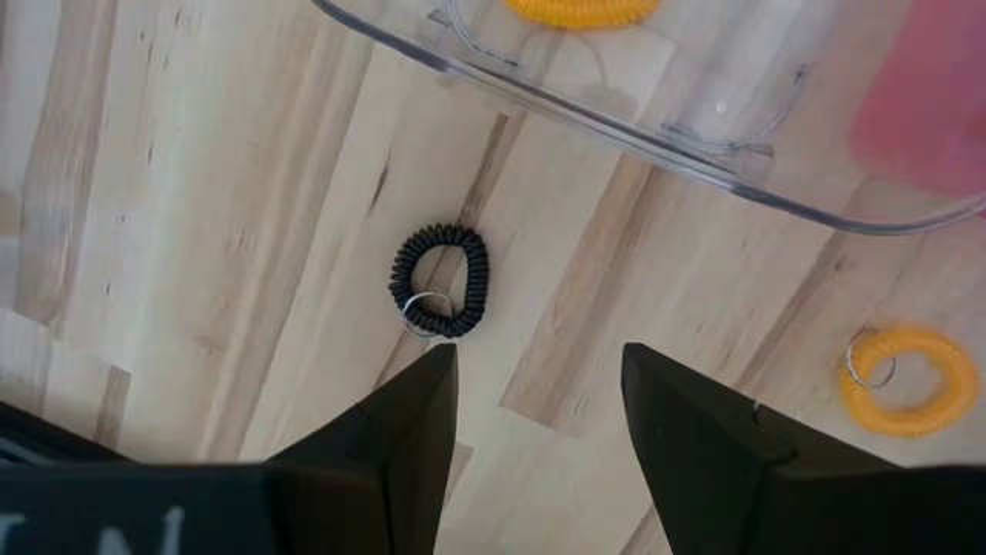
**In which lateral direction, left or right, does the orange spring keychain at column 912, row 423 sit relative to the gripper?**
right

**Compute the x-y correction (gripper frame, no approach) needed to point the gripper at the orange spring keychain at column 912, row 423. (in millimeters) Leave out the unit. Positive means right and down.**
174, 79

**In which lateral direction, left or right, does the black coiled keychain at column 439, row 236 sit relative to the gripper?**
left

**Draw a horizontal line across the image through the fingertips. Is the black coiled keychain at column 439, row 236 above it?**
yes

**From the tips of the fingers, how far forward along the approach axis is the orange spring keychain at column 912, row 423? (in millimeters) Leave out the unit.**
89

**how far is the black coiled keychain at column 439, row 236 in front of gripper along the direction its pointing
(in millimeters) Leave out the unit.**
117

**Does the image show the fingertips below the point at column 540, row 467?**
no

